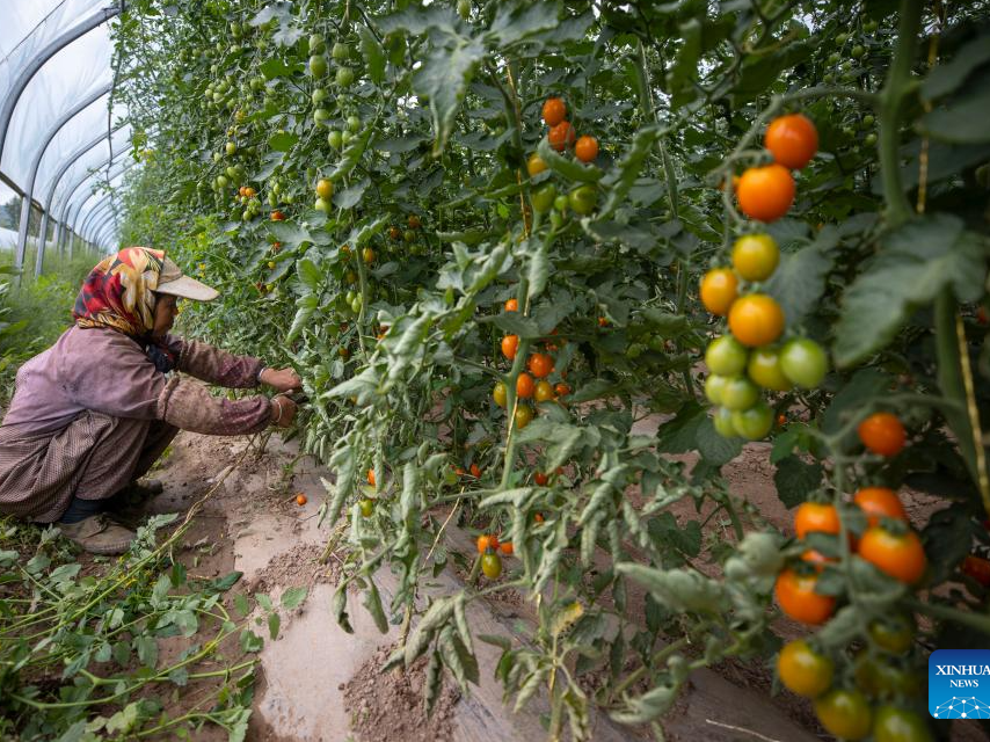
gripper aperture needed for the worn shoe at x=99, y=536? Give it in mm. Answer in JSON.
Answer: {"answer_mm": 119}
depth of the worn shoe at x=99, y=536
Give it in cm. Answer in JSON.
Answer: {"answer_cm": 202.9}
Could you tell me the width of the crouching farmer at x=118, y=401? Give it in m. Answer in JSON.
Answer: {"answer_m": 0.472}
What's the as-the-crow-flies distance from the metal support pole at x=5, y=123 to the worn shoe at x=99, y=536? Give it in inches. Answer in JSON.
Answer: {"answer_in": 139.1}
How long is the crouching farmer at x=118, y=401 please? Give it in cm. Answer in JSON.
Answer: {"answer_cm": 93.5}
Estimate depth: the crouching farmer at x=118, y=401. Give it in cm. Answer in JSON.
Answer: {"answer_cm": 198.4}
